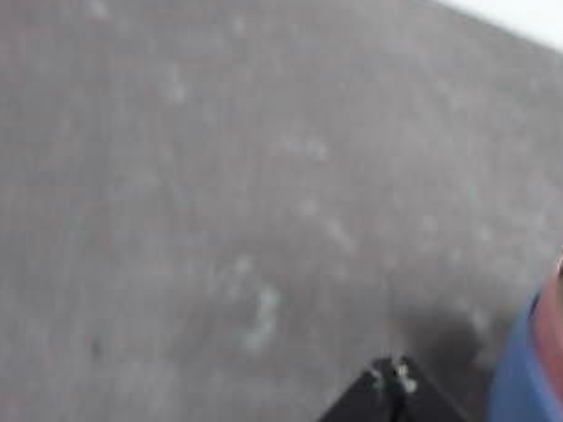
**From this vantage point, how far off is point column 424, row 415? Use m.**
approximately 0.107 metres

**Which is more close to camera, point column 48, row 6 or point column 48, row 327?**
point column 48, row 327

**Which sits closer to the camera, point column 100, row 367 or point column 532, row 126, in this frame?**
point column 100, row 367

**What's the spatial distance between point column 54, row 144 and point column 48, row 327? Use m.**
approximately 0.115 metres

